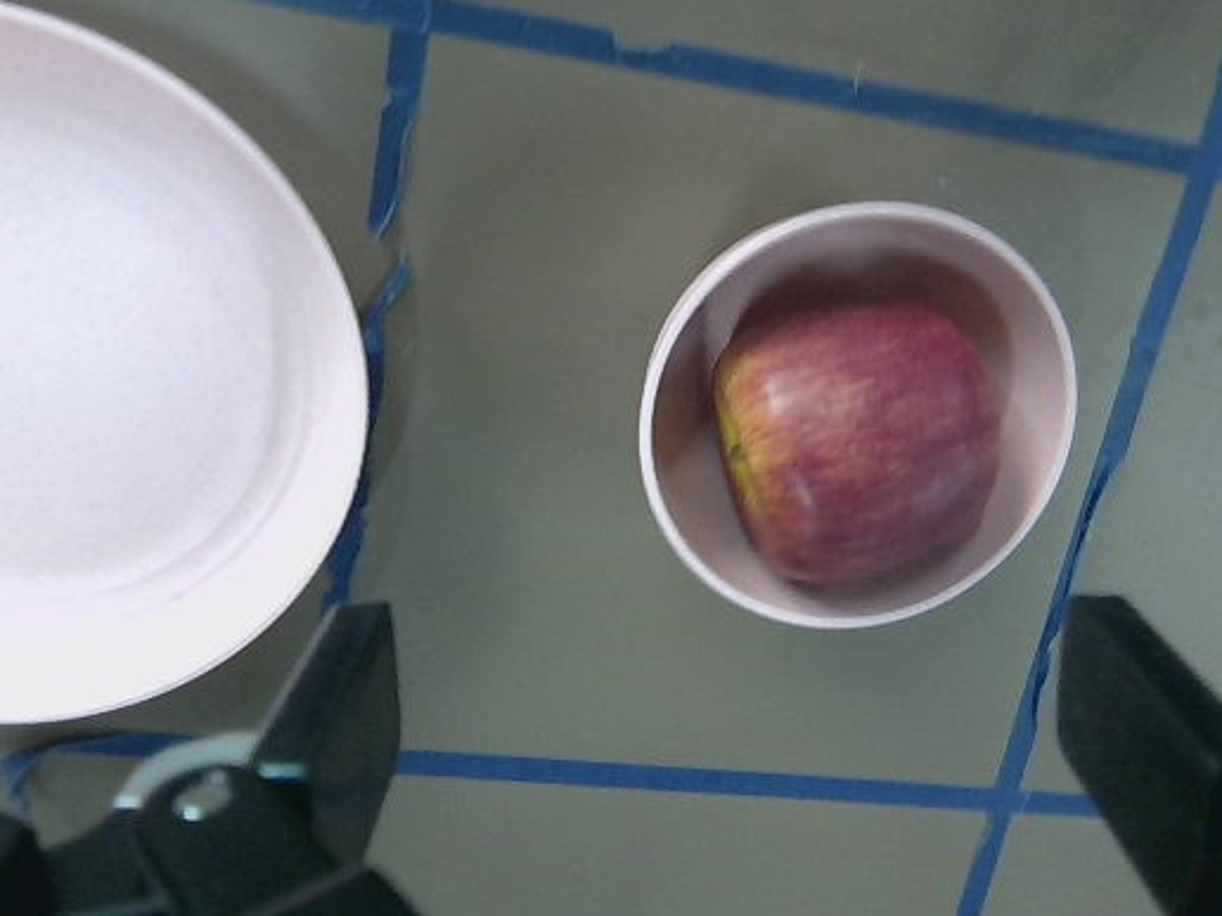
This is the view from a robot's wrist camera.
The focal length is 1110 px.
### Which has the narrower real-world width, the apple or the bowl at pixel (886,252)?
apple

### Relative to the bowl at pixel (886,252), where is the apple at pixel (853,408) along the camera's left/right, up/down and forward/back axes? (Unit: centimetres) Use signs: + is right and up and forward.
[-1.5, -4.1, -3.0]

